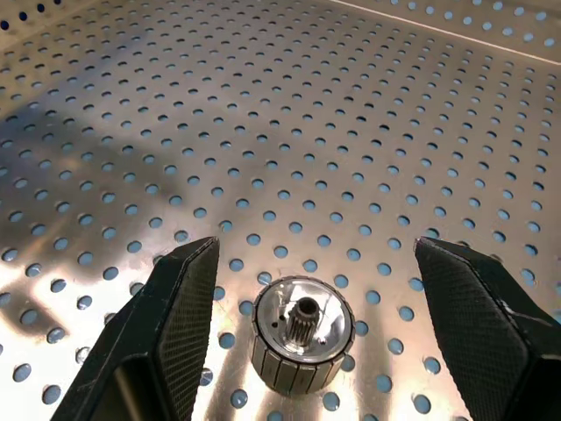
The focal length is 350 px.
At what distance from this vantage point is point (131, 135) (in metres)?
0.201

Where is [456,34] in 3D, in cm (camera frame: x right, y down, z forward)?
(15.1, -15.2, 28.4)

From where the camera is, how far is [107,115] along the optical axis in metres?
0.210

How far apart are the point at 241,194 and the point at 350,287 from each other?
7.2cm

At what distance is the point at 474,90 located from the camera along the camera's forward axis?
0.242 metres

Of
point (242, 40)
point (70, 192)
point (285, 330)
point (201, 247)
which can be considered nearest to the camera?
point (201, 247)

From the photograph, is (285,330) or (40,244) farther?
(40,244)

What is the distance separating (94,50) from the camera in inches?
9.78

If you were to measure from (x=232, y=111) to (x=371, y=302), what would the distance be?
0.141 metres

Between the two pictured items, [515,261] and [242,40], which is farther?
[242,40]

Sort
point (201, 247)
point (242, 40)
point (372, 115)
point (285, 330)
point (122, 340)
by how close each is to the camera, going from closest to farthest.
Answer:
point (122, 340) → point (201, 247) → point (285, 330) → point (372, 115) → point (242, 40)

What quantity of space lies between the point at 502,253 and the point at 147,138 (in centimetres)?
20.1

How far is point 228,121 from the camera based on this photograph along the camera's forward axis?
21.1cm

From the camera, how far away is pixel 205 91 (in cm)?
22.7

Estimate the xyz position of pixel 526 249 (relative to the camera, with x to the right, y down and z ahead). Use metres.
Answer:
(0.126, 0.018, 0.171)

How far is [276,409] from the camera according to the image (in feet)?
0.409

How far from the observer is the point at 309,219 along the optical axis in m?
0.174

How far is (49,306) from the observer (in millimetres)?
142

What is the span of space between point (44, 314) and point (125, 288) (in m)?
0.033

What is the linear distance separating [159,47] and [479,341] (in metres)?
0.272

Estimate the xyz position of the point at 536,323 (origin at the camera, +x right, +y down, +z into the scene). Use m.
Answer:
(0.047, 0.020, 0.061)

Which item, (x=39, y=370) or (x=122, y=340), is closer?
(x=122, y=340)

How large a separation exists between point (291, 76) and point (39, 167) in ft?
0.551
